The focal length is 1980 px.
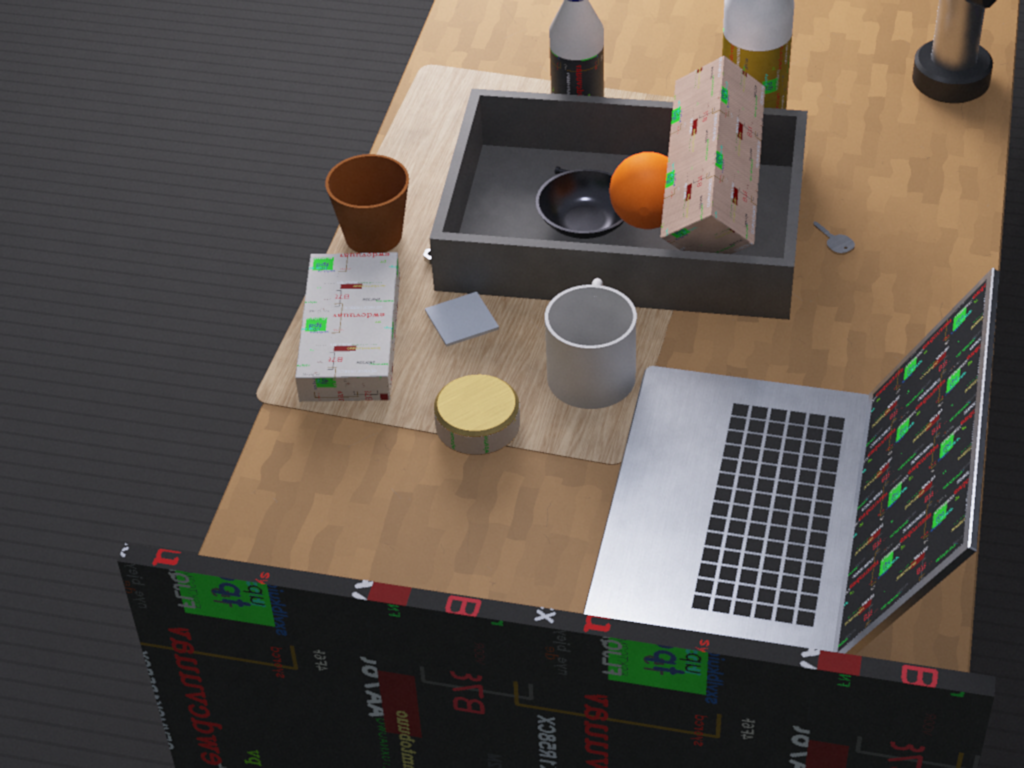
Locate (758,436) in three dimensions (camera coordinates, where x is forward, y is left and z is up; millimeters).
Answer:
(1947, -242, -52)

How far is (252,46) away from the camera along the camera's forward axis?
3.479 m

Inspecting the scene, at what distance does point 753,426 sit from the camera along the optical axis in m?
1.957

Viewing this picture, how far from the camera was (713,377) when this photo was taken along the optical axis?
200.8 cm

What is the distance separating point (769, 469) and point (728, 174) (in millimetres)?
326

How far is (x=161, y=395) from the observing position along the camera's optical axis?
2883 millimetres

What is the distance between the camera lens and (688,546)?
1.854 m

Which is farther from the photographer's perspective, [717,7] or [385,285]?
[717,7]

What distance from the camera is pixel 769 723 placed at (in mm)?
1670

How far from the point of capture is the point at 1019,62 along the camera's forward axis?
11.039 ft

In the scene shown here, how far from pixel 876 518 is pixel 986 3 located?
72.1cm

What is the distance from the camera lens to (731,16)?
7.054ft

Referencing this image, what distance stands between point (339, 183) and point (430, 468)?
0.388 meters

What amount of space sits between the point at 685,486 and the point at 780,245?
1.232 ft

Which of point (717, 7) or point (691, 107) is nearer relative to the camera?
point (691, 107)

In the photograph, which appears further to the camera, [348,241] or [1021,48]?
[1021,48]

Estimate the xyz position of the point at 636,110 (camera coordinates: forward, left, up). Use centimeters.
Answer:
(222.9, -14.0, 30.7)
